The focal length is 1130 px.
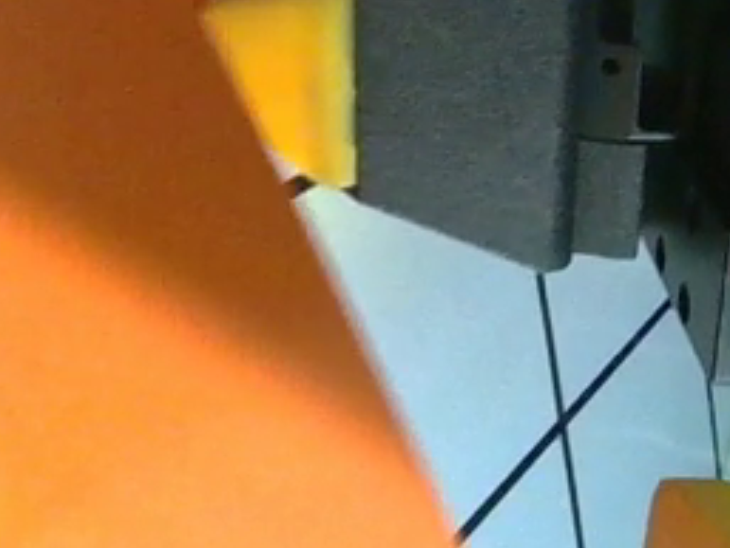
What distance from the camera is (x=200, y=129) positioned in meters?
0.18

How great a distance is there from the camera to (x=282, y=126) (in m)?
0.18

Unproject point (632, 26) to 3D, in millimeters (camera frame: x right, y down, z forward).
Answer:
(39, -36, 165)

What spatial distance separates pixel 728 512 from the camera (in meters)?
0.09

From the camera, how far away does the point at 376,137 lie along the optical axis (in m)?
0.17

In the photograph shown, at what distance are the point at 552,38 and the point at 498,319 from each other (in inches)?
5.18

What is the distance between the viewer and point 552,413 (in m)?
0.31

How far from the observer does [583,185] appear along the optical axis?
6.86 inches

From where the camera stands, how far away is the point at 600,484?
1.112 ft

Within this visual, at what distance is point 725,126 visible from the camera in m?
0.16

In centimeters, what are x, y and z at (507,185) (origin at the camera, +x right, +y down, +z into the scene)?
(2.1, -1.4, 17.2)

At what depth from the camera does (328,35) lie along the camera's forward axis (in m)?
0.16

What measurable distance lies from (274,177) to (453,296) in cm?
8.8

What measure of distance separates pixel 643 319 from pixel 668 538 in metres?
0.27

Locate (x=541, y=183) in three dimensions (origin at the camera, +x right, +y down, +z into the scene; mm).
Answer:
(26, -14, 171)

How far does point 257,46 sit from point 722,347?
0.08 meters

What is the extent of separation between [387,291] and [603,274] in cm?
10.6

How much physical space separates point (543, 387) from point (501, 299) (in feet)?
0.11
